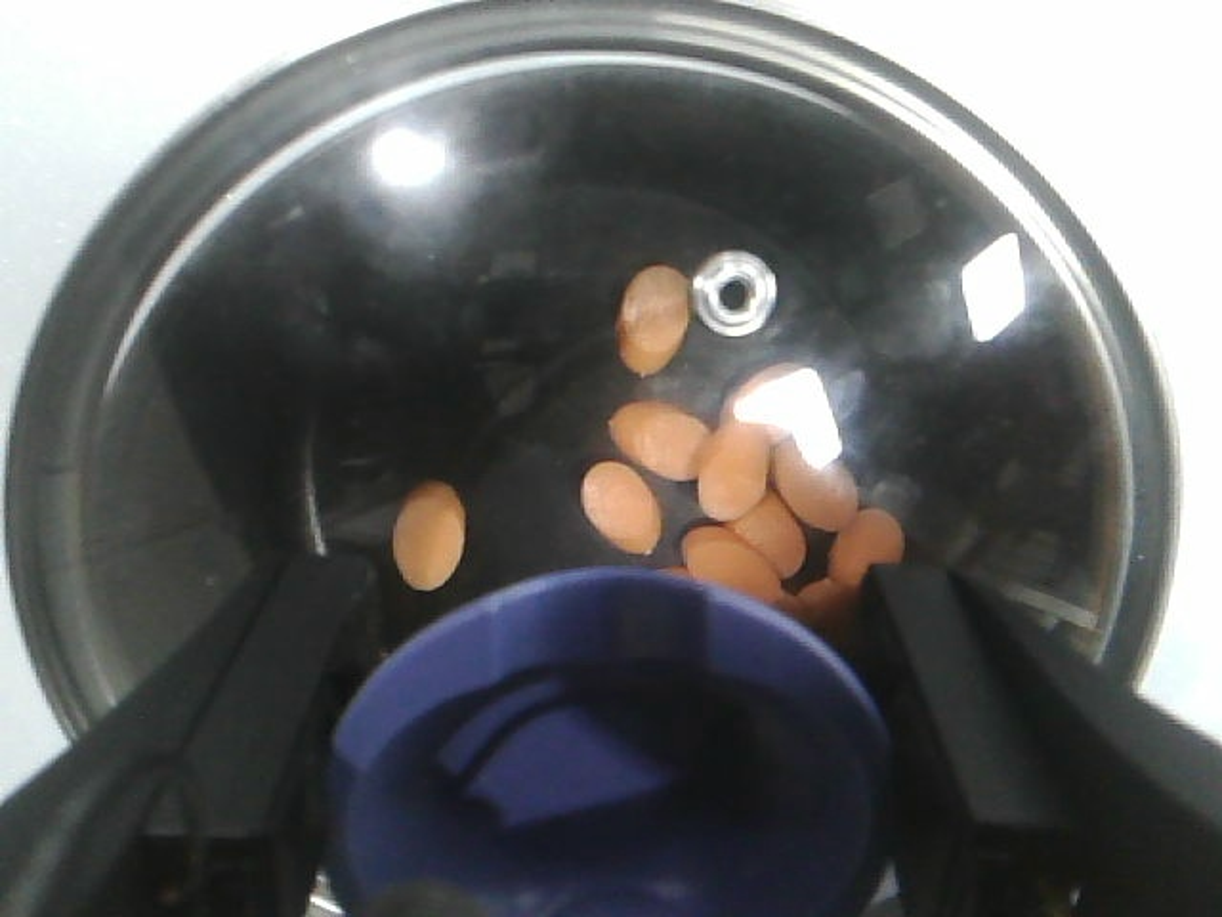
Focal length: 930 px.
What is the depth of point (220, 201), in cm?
15.2
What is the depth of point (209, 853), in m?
0.07
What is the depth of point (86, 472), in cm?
15.9
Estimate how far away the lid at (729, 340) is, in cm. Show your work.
Real size ≈ 18.2 cm
Endpoints: (28, 376), (1132, 320)
Size in the image = √((1132 - 28)² + (376 - 320)²) = 1105 px
Depth = focal length × real size / size in the image = 930 × 18.2 / 1105 = 15.3 cm
